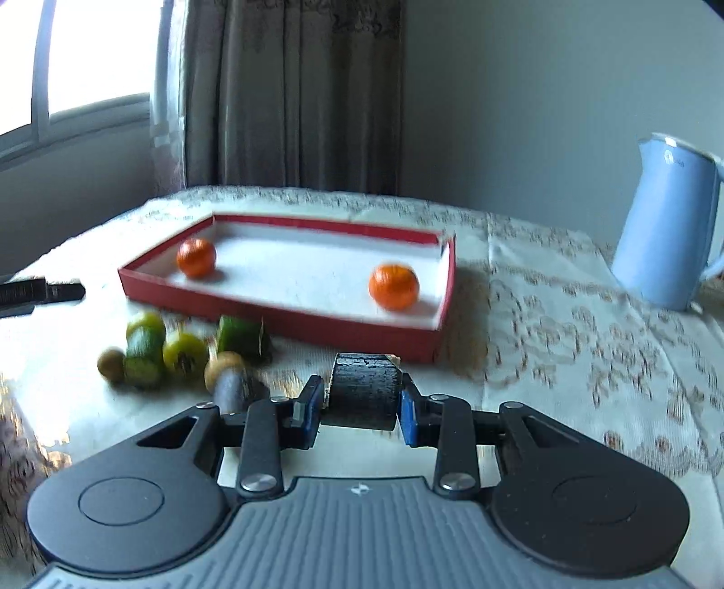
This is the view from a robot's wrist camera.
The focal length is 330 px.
camera depth of the spot at pixel (x=212, y=295) - 25 centimeters
depth at the spot at pixel (x=549, y=336) - 27 centimeters
the spot at pixel (x=119, y=154)-the spot at pixel (x=446, y=357) closer to camera - The spot at pixel (x=446, y=357)
depth order the spot at pixel (x=402, y=333) vs the spot at pixel (x=319, y=76) - farther - The spot at pixel (x=319, y=76)
distance the spot at pixel (x=119, y=154) to the spot at pixel (x=549, y=336) - 106 centimeters
